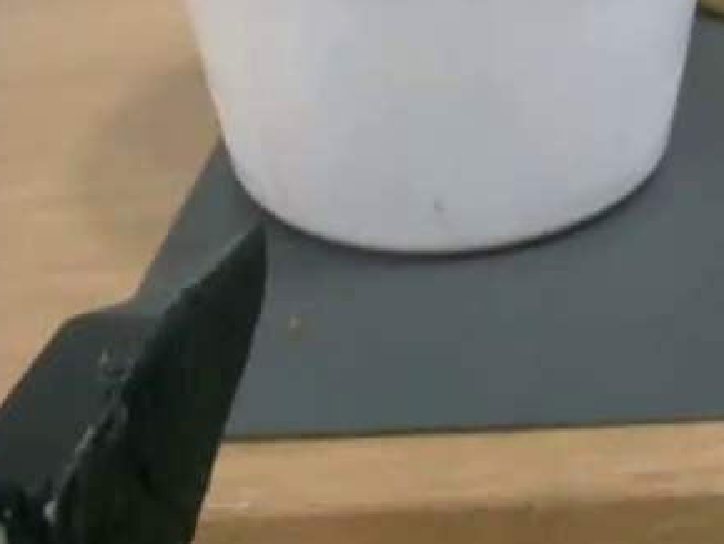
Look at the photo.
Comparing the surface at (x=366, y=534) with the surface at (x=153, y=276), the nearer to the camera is the surface at (x=366, y=534).
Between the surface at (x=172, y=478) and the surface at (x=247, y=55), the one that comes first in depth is the surface at (x=172, y=478).
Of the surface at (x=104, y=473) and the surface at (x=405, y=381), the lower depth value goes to the surface at (x=104, y=473).
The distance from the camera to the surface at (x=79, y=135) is 39.6 centimetres.
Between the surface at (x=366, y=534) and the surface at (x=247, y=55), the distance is 12.2 centimetres.
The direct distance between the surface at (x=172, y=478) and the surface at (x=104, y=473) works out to 1.6 centimetres.
